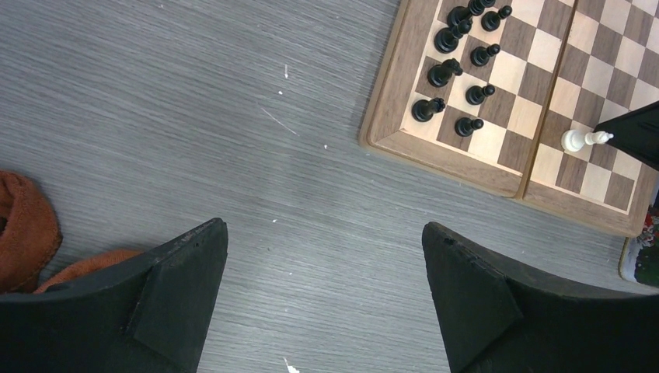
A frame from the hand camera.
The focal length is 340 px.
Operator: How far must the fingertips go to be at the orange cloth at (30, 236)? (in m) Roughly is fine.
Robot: About 0.21 m
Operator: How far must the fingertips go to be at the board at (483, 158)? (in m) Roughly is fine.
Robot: About 0.19 m
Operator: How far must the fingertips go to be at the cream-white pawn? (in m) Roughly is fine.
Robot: About 0.26 m
